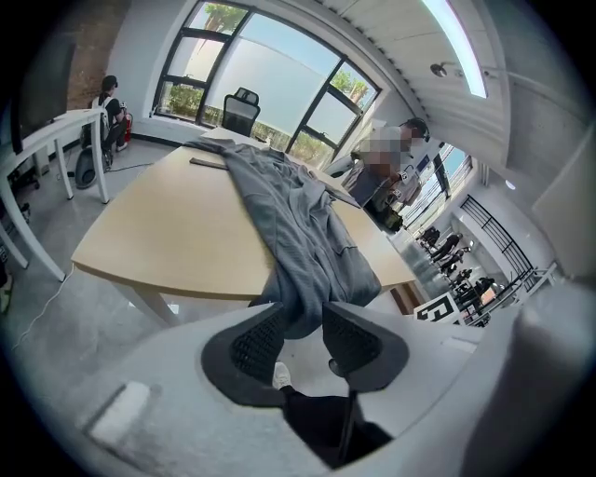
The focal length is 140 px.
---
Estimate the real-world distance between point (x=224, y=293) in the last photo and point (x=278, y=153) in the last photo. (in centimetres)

about 77.3 cm

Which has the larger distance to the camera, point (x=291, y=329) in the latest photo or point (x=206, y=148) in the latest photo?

point (x=206, y=148) in the latest photo

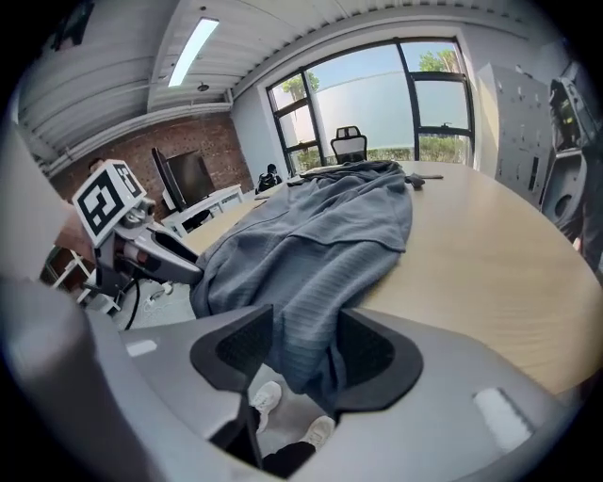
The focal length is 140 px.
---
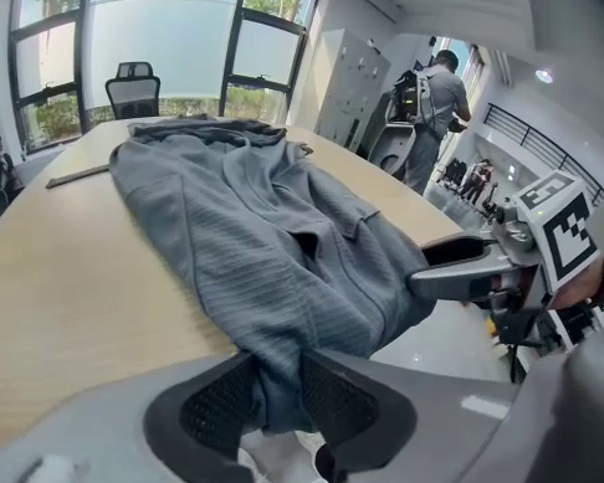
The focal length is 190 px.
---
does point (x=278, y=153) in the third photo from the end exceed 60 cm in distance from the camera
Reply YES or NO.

YES

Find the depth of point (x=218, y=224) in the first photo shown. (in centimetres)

about 22.8 cm

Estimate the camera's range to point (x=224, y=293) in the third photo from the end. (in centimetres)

about 16.0 cm

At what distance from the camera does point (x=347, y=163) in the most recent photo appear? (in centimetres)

about 57.2 cm

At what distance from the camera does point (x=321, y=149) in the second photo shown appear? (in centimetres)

about 244.9 cm

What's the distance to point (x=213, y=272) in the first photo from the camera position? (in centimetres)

about 17.0 cm

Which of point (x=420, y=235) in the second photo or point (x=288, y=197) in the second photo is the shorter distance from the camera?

point (x=420, y=235) in the second photo

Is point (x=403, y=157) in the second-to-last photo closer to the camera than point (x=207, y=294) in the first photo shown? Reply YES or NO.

NO

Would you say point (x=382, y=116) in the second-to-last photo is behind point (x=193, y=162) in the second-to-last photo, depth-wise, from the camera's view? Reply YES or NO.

YES

